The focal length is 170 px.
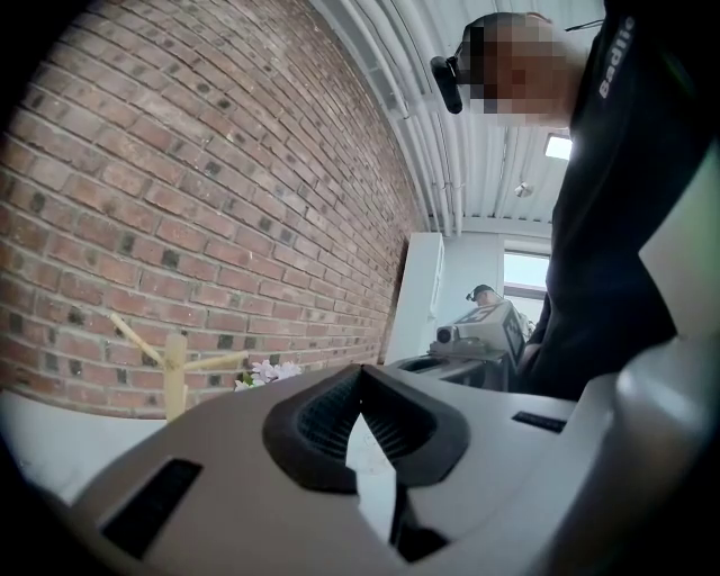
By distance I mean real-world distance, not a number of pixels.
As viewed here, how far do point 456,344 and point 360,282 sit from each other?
0.775m

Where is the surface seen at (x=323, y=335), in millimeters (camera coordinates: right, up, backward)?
(-162, -228, -730)

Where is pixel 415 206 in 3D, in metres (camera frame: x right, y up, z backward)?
(0.609, 0.857, -1.709)

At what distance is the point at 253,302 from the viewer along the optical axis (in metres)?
0.449

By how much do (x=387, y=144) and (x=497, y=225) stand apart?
7.342ft

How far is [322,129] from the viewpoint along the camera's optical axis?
1.775 ft

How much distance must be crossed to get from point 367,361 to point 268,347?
822 millimetres

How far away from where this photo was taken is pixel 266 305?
0.485 metres

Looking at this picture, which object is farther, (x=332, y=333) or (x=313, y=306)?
(x=332, y=333)

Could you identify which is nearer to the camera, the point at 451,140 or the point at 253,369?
the point at 253,369

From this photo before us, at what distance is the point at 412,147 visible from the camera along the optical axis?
120.8cm

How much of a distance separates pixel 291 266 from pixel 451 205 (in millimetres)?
2172

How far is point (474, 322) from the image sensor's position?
0.564 ft

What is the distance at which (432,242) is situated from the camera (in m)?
1.328

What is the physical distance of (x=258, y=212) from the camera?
0.421 m

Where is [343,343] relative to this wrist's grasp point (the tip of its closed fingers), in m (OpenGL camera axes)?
(-0.094, -0.261, -0.763)

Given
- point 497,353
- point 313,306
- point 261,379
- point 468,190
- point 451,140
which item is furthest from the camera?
point 468,190

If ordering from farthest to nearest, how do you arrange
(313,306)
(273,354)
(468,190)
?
(468,190), (313,306), (273,354)

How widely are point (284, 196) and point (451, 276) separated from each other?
2.385 meters

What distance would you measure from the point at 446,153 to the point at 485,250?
163.3cm

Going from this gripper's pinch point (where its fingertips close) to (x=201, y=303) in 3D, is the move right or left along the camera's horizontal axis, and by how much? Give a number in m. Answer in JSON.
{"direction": "left", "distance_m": 0.393}

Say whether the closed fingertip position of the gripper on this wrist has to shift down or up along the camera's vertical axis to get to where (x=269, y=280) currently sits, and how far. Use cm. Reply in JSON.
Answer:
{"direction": "up", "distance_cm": 6.6}

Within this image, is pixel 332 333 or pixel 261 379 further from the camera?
pixel 332 333

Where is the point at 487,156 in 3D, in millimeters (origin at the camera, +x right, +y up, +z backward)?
(1368, 1372, -1302)

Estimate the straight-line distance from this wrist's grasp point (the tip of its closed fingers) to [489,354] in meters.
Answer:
0.126

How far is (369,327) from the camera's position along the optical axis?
1113 millimetres

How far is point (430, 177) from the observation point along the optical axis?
4.952ft
